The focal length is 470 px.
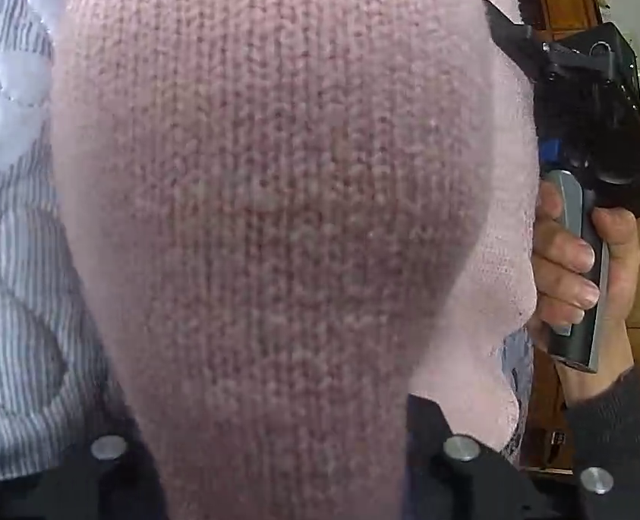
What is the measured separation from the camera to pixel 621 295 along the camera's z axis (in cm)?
27.7

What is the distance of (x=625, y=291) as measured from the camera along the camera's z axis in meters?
0.276

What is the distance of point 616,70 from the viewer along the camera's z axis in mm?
205

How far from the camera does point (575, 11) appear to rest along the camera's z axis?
1.424 meters

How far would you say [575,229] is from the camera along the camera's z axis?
0.862 feet

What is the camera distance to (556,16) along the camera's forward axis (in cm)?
146.2

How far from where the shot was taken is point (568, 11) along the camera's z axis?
1.439 metres

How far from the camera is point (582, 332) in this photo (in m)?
0.268
